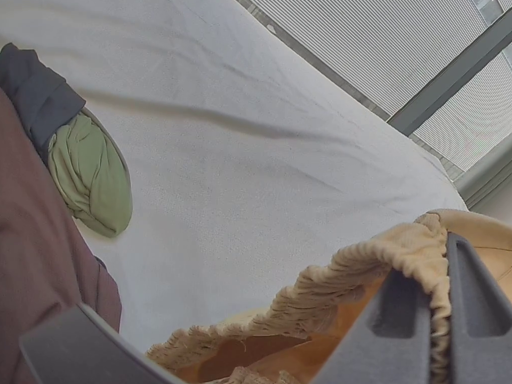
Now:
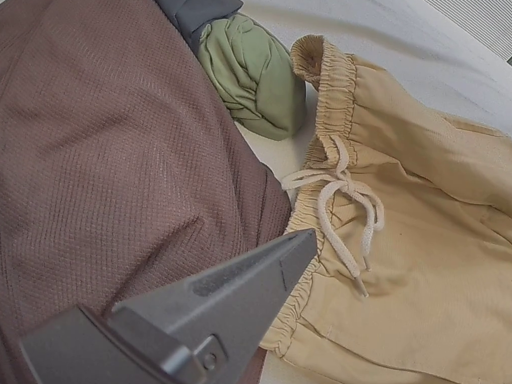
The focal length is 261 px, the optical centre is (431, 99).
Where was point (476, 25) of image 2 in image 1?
[358, 84]
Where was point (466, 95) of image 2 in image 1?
[314, 173]
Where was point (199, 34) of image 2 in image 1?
[47, 144]
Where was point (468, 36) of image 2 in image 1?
[345, 98]
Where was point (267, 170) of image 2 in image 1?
[101, 264]
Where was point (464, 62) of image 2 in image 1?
[326, 132]
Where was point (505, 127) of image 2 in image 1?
[355, 203]
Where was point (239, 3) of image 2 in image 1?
[81, 103]
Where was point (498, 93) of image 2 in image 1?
[359, 163]
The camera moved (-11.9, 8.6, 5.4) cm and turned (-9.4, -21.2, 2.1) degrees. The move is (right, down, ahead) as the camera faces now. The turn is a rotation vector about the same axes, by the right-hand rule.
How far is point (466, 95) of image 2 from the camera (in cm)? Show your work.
In image 1: (314, 173)
Lens distortion: too large to triangulate
Depth ≈ 58.5 cm
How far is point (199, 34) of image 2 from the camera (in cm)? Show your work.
In image 1: (47, 144)
Lens distortion: too large to triangulate
Depth ≈ 17.1 cm
